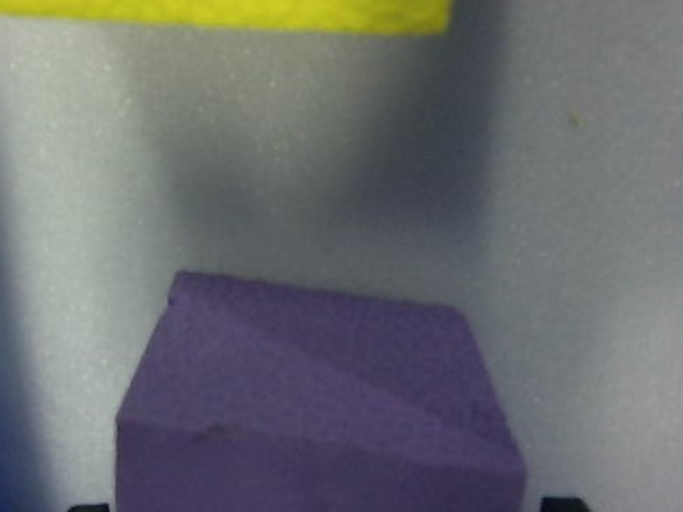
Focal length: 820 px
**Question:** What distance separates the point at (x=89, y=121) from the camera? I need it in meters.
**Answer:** 0.163

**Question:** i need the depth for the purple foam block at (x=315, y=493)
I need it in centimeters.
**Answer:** 12.1

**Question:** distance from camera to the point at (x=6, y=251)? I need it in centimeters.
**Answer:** 17.1

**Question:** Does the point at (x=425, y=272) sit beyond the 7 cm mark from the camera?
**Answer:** Yes.

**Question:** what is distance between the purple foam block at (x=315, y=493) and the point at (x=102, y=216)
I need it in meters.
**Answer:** 0.080

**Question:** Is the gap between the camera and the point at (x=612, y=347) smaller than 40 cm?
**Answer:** Yes.

